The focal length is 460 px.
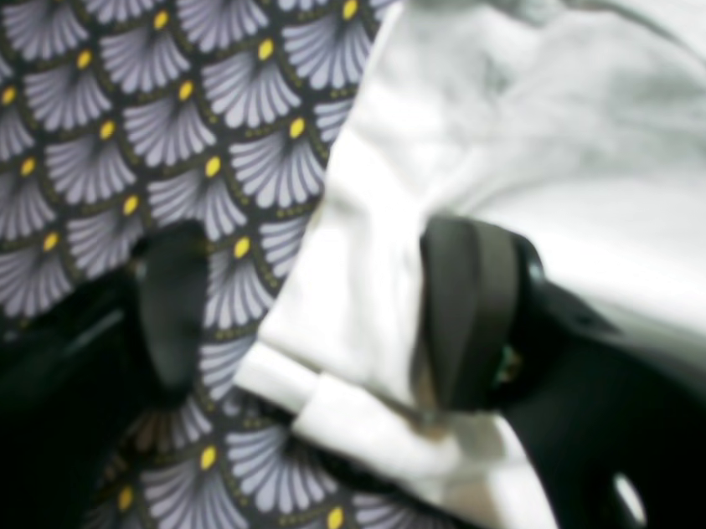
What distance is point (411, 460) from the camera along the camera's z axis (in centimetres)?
10.7

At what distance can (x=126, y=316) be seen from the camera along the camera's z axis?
0.074m

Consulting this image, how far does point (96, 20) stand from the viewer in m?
0.148

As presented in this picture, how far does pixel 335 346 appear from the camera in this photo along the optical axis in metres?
0.110

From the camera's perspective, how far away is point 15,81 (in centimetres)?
14.7

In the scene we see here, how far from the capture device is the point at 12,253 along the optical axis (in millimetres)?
139

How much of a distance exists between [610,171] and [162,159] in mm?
128

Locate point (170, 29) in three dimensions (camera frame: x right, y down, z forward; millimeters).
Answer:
(-59, -76, 146)

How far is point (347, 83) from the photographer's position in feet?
0.466

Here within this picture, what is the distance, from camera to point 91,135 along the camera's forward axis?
14.3 cm

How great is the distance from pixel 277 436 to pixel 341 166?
0.254 ft

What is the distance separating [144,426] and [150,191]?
0.236ft

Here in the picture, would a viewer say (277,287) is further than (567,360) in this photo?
Yes

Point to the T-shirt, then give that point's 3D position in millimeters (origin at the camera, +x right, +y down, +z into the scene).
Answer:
(613,182), at (66, -21, 122)

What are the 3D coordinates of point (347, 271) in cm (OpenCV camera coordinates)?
(-0.2, 0.2, 11.4)

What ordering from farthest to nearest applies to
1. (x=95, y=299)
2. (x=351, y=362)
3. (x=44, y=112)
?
(x=44, y=112), (x=351, y=362), (x=95, y=299)

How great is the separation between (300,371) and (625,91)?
0.110m

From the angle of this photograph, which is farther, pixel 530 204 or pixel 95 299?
pixel 530 204
